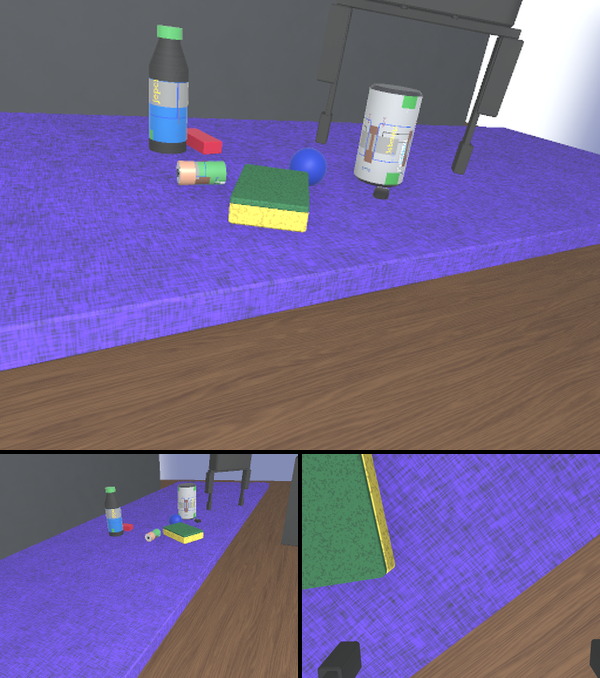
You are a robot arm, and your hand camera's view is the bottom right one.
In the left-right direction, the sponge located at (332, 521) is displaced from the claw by 84mm to the left.
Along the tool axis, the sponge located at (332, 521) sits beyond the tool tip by 67mm.
